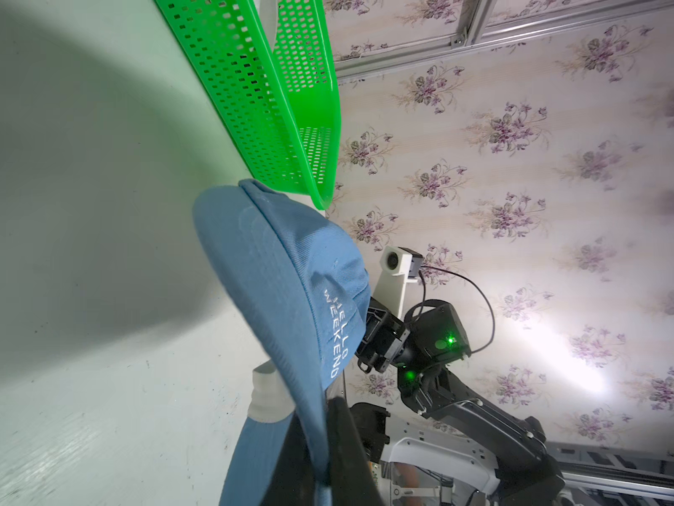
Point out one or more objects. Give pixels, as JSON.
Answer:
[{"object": "brim", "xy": [289, 281]}]

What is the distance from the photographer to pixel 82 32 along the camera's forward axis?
0.179 m

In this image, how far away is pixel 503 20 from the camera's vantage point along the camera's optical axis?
0.679 m

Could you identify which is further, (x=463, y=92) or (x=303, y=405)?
(x=463, y=92)

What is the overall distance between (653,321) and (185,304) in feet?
3.544

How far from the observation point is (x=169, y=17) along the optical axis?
0.788 feet

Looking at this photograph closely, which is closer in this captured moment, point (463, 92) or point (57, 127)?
point (57, 127)

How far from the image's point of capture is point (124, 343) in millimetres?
203

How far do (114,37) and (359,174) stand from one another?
2.232 ft

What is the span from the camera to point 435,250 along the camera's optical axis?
83.3 centimetres

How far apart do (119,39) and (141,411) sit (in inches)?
10.51

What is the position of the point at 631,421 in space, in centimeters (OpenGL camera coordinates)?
(79.0, -42.5, -80.4)

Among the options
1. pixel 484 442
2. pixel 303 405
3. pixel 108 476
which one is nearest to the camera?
pixel 303 405

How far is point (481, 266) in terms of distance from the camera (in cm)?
81.6

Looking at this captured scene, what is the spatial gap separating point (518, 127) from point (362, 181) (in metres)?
0.419

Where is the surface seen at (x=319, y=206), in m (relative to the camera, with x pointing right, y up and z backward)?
(-0.025, 0.058, -0.374)

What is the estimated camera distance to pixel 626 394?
798 mm

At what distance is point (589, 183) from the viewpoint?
2.435ft
